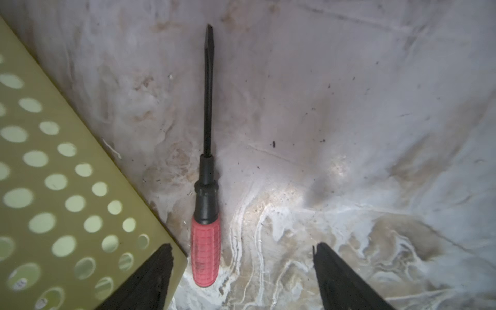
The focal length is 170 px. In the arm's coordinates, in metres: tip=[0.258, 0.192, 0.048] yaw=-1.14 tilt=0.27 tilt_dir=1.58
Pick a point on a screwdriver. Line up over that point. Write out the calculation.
Screwdriver: at (205, 252)
Where the gripper would land: (253, 211)
Gap right in the picture ≈ -0.029 m
Gap up in the picture ≈ -0.020 m
Picture right, in the arm's axes = (cos(yaw), sin(yaw)) = (cos(-1.14), sin(-1.14)) = (0.418, -0.909)
Picture up, in the arm's axes = (-sin(yaw), cos(yaw)) = (0.909, 0.418)
Move = gap right × picture right + gap up × picture up = -0.029 × (0.418, -0.909) + (-0.020) × (0.909, 0.418) = (-0.030, 0.018) m
Goal = tip + move = (0.258, 0.192) + (-0.030, 0.018) = (0.228, 0.210) m
Length of the move = √((-0.030)² + 0.018²) = 0.035 m
Lined up before the move (within 0.02 m)? 0.035 ≥ 0.02, so no
